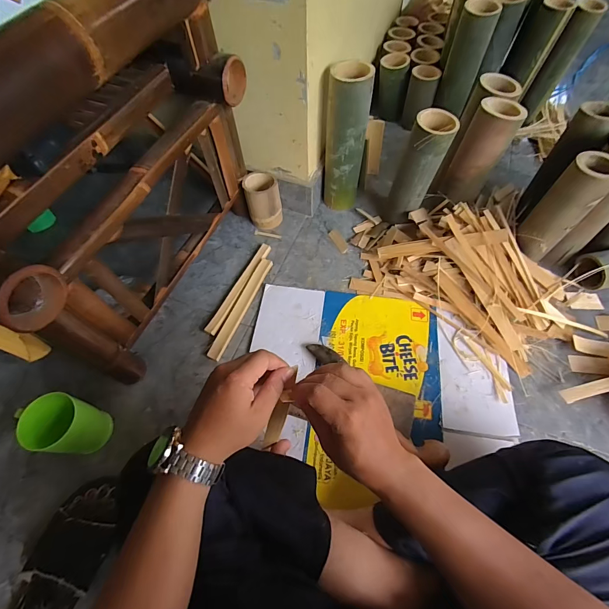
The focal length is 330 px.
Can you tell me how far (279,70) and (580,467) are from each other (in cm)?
80.2

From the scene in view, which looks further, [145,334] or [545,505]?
[145,334]

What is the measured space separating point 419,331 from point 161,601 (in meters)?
0.619

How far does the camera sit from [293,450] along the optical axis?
59.8 centimetres

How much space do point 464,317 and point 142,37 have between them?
75.1cm

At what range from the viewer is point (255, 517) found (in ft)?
1.330

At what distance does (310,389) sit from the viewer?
13.35 inches

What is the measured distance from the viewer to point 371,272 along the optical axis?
0.809 meters

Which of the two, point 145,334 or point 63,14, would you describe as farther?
point 145,334

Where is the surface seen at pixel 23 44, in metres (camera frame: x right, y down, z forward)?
(-0.284, -0.263, 0.332)

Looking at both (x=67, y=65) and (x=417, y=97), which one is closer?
(x=67, y=65)

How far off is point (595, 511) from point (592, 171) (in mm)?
540

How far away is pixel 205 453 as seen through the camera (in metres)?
0.325

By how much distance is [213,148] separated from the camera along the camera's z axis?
2.224 feet

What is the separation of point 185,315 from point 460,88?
3.177 ft

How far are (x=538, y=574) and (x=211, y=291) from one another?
715 millimetres

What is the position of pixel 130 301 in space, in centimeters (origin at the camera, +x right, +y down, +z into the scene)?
(-30.9, -0.6, 58.3)

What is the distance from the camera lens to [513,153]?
104.6 centimetres

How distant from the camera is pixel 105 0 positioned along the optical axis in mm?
387

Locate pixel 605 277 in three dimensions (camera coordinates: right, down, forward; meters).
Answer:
(0.669, -0.060, 0.730)

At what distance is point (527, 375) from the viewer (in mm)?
674

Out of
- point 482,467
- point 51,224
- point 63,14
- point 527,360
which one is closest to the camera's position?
point 63,14

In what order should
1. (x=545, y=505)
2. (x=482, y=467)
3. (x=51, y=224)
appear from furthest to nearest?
(x=51, y=224)
(x=482, y=467)
(x=545, y=505)
